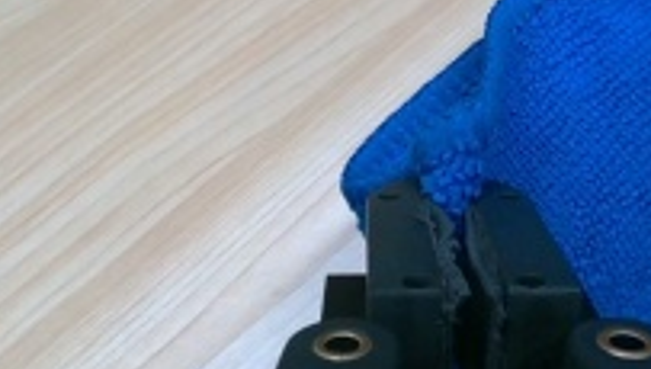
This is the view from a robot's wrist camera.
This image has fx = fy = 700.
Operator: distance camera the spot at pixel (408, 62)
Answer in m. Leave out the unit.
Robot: 0.229
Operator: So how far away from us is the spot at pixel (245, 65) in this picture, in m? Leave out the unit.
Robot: 0.243
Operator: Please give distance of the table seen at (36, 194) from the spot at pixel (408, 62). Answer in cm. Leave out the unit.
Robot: 12.5
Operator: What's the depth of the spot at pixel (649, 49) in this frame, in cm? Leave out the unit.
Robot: 12.8
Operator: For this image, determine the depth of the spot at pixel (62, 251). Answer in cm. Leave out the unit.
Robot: 21.4
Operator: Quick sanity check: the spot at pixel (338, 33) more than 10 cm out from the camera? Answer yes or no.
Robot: yes
